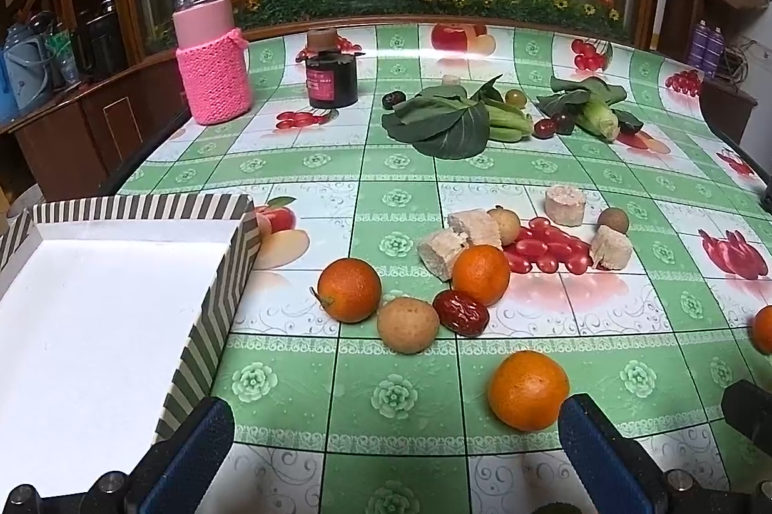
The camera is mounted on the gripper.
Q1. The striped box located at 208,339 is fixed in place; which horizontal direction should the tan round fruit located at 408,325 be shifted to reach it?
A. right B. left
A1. B

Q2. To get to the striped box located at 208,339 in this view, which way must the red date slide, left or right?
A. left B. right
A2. A

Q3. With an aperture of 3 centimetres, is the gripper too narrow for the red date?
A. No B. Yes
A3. A

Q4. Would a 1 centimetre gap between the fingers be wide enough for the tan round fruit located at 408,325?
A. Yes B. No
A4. B

